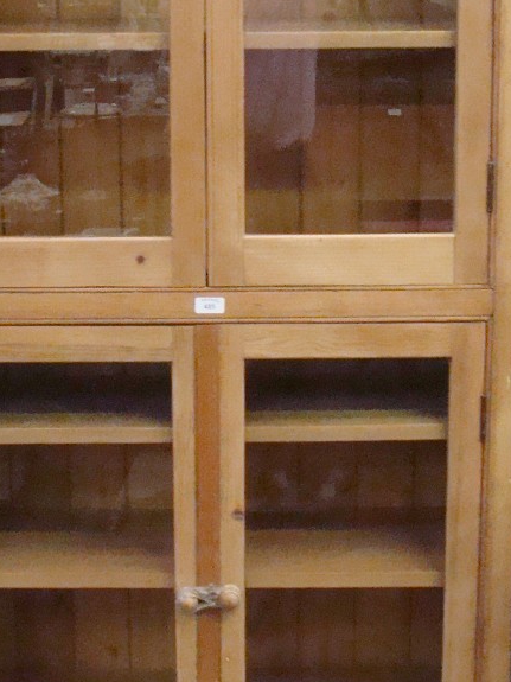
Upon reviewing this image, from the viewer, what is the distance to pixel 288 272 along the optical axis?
1.62m

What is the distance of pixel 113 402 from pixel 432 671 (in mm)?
557

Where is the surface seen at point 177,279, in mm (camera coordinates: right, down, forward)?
(-96, -76, 1624)

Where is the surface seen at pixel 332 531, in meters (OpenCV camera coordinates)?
(0.10, 0.25, 1.81)

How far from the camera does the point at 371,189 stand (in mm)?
1680

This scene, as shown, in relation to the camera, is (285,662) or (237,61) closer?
(237,61)

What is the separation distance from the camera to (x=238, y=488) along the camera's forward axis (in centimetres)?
171

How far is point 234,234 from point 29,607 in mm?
601

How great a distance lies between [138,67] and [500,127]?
45 centimetres

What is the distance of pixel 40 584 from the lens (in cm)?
178

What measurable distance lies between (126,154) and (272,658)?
0.72m

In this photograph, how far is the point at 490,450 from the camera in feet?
5.55

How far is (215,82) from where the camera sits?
61.8 inches

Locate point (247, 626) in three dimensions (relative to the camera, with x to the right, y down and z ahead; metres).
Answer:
(-0.01, 0.37, 1.79)

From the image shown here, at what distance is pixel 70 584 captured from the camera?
5.82 ft

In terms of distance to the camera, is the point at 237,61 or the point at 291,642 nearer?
the point at 237,61

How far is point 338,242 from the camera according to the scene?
5.33ft

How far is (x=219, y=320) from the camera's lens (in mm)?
1639

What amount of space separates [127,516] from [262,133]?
55 centimetres

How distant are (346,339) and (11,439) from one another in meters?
0.45

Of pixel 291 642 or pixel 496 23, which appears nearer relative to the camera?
pixel 496 23
